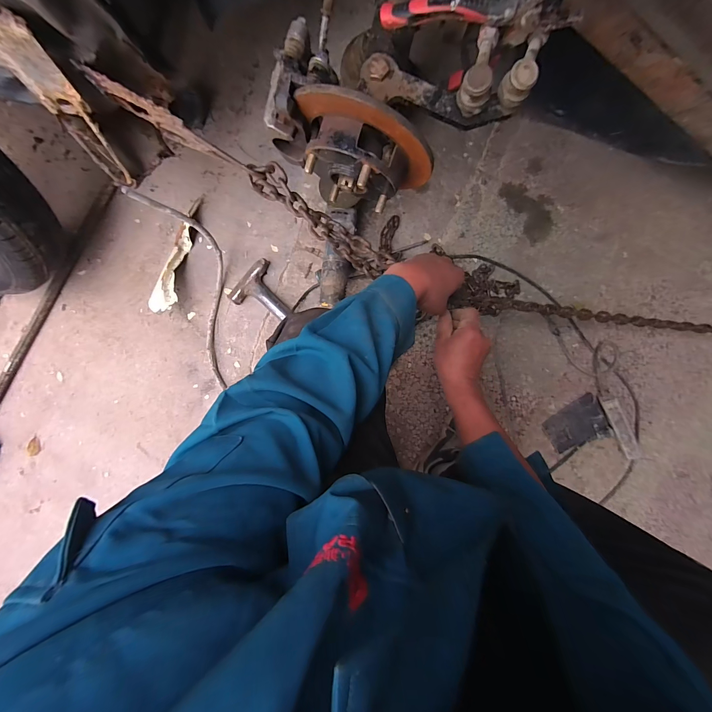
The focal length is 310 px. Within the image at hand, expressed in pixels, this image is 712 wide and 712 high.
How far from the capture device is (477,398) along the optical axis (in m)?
0.462

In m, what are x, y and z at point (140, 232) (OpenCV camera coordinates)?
(-0.529, -0.305, 0.765)

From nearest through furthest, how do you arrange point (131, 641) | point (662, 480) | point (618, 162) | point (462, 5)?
point (131, 641) → point (462, 5) → point (618, 162) → point (662, 480)

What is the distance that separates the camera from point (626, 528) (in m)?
0.437

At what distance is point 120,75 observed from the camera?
0.434 m

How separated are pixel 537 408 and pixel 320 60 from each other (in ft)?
2.607

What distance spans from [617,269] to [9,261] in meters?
1.286

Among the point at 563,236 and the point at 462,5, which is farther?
the point at 563,236

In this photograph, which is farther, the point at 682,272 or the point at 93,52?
the point at 682,272

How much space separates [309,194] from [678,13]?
649 millimetres

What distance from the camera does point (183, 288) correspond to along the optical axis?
0.756 m

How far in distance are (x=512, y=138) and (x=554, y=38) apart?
153 mm

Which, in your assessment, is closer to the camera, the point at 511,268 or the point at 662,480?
the point at 511,268

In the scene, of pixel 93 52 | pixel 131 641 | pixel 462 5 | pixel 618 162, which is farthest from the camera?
pixel 618 162

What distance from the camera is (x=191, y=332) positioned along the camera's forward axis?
30.12 inches

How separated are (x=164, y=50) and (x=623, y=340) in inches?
42.13

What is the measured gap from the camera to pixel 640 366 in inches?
30.07

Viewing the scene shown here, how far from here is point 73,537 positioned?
154 mm

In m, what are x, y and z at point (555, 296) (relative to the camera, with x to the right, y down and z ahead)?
(0.467, -0.139, 0.727)

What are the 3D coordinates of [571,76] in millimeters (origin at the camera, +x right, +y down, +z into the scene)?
(411, -532, 592)

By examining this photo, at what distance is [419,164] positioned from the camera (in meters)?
0.401

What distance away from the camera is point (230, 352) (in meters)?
0.750

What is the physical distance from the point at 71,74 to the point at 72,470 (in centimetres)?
91.0
